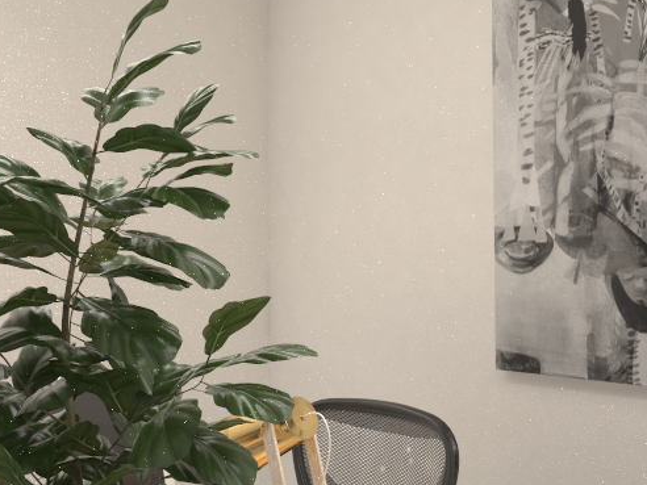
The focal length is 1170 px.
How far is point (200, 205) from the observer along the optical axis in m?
1.04

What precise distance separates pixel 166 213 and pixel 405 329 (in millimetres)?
906

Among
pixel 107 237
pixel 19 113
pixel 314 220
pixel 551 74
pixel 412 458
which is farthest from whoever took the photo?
pixel 314 220

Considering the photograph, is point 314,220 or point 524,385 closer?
point 524,385

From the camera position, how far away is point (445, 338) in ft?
12.1

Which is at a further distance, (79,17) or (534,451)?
(79,17)

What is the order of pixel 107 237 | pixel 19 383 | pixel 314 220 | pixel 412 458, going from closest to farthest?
pixel 107 237
pixel 19 383
pixel 412 458
pixel 314 220

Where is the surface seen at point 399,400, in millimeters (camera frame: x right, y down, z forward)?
(245, 513, 3845)

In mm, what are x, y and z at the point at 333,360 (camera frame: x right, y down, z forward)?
(33, 408, 4065)

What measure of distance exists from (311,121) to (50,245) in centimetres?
304

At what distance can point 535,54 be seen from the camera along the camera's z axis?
3373 mm

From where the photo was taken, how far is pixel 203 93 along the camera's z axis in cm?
122

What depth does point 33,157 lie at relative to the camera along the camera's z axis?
3629 mm

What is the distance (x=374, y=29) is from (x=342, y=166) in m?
0.48

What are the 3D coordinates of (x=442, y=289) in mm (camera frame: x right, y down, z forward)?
(374, 148, 3703)

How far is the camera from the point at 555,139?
10.9ft

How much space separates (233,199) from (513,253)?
3.84 feet

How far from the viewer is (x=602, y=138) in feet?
10.6

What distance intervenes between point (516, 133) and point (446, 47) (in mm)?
423

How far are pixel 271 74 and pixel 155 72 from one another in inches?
20.1

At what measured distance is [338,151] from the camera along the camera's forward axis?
13.2 feet

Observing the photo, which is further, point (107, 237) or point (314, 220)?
point (314, 220)

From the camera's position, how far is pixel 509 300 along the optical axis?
3.46m
